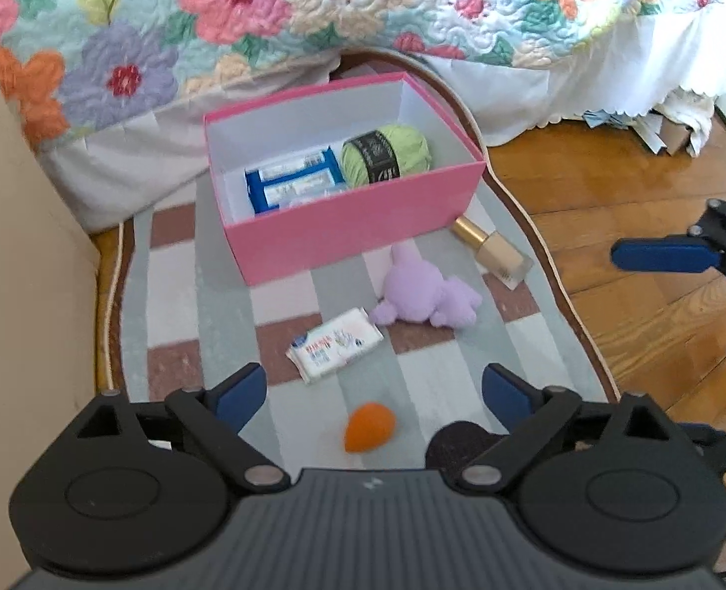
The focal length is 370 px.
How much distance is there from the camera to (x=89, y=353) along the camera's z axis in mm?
330

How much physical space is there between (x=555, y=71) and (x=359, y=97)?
0.31 meters

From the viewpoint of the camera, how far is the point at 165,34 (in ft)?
1.06

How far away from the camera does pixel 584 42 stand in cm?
36.9

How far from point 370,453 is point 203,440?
280mm

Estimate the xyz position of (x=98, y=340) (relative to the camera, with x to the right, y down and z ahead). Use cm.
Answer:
(-30.7, 5.5, 35.0)

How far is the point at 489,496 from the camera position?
55 millimetres

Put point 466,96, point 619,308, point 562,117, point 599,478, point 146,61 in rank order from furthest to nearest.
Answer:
point 562,117
point 466,96
point 619,308
point 146,61
point 599,478

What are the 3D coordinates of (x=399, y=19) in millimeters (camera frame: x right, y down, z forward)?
(44, -343, 369)

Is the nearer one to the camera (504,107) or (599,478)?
(599,478)

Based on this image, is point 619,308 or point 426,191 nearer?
point 426,191

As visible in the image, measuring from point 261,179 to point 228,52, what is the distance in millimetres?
186

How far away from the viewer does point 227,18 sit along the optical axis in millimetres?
355

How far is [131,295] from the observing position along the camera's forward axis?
37.9 centimetres

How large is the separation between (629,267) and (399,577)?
17.3cm

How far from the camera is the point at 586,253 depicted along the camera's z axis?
0.46 metres

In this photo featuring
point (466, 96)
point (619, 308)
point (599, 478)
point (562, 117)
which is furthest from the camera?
point (562, 117)

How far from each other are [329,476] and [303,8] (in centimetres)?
47.7

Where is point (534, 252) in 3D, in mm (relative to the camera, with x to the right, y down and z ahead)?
(224, -55, 448)

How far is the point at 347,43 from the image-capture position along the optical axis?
41.9 cm

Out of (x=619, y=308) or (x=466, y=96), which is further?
(x=466, y=96)

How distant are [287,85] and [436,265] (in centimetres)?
34.4

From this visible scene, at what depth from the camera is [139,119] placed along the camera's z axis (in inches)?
14.57
